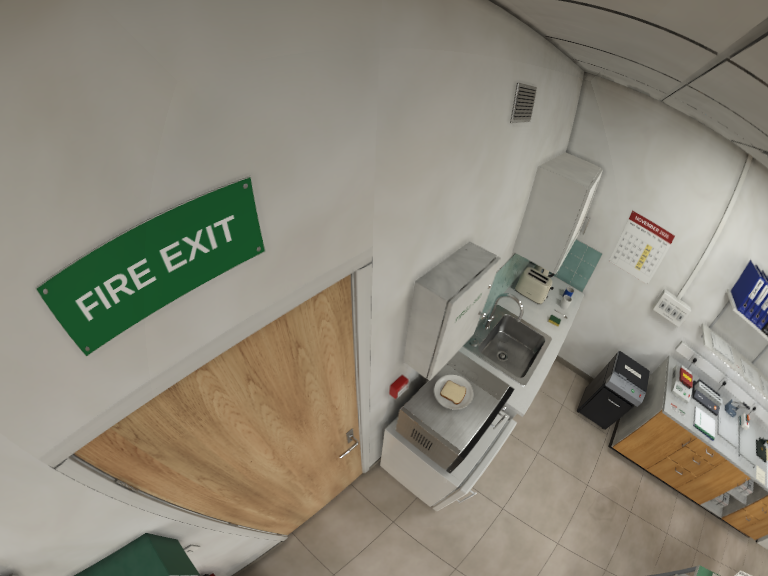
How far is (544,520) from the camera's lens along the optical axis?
170.6 centimetres

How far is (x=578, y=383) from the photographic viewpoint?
8.831ft

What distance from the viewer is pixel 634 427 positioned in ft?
5.999

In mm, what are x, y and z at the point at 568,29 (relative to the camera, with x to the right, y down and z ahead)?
(588, -823, 596)

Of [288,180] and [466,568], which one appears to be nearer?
[288,180]

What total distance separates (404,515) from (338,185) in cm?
228.3

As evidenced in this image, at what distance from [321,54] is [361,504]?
2491 millimetres

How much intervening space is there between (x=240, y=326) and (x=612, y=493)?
3182 mm

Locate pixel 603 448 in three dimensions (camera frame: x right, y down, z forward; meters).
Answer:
(2.104, 1.538, 2.115)

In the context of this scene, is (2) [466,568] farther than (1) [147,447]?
Yes

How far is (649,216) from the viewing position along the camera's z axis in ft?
5.458

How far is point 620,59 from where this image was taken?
0.695 m

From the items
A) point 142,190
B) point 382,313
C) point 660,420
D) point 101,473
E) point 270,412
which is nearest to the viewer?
point 142,190

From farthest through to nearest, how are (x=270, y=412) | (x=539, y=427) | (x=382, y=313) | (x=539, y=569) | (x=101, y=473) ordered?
(x=539, y=427), (x=539, y=569), (x=382, y=313), (x=270, y=412), (x=101, y=473)

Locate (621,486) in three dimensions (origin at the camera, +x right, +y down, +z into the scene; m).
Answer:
(2.197, 1.836, 1.790)

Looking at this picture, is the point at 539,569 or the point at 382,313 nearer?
the point at 382,313

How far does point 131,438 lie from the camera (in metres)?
0.429

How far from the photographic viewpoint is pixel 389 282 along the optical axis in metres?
0.880

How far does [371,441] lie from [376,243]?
54.24 inches

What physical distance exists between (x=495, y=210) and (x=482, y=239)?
5.71 inches

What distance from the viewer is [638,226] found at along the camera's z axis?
176.5 cm

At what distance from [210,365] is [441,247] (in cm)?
79.3

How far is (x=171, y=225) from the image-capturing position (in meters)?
0.345
